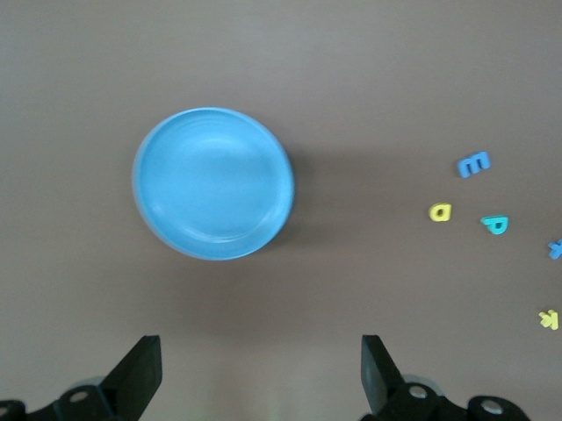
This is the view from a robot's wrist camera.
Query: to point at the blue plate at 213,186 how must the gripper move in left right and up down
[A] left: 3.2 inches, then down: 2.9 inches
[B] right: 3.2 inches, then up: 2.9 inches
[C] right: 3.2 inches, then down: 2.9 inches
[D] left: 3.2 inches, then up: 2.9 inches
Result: D
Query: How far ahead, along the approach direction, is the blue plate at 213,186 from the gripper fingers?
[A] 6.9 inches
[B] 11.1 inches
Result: B
